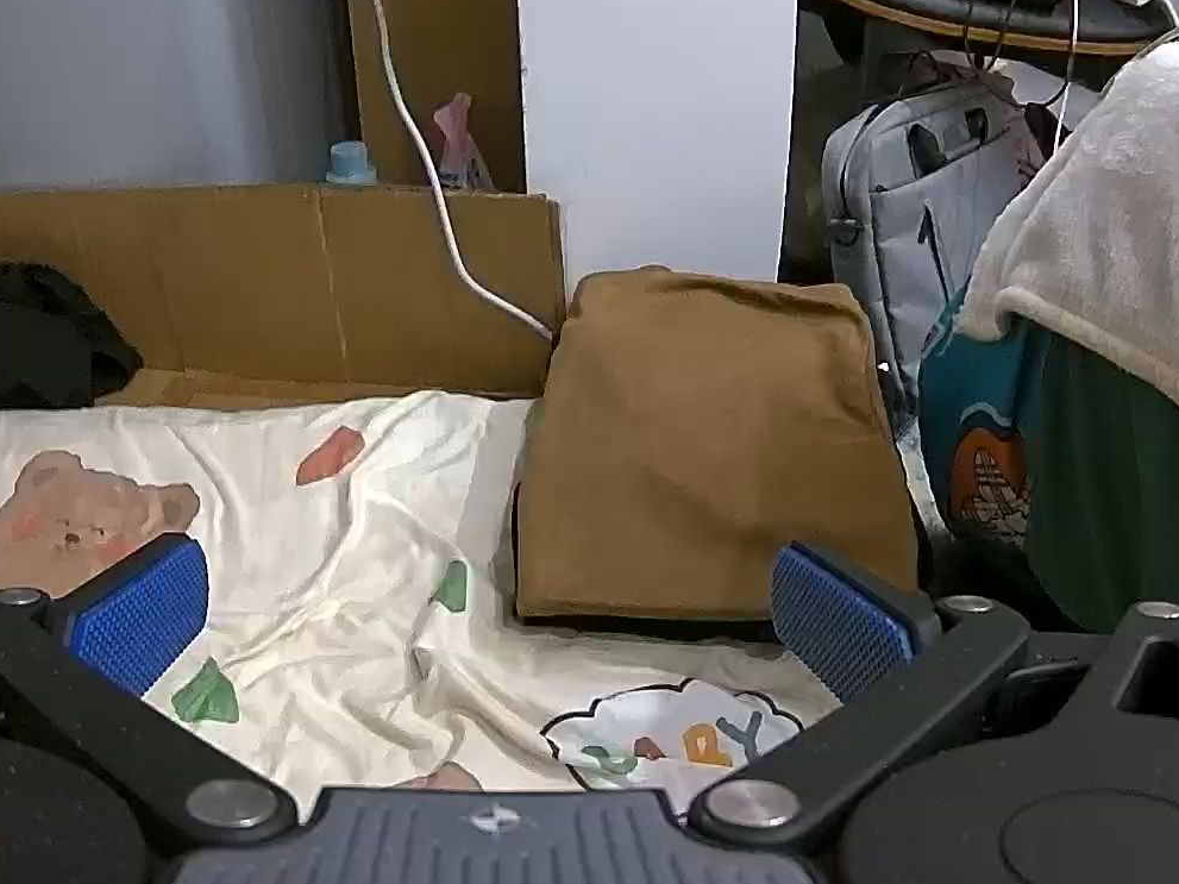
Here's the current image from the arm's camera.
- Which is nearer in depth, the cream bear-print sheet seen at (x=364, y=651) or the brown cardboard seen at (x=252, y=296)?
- The cream bear-print sheet
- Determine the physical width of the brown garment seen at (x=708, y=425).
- 27.4 cm
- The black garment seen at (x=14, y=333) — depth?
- 88.5 cm
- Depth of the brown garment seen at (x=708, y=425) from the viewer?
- 63.4 cm
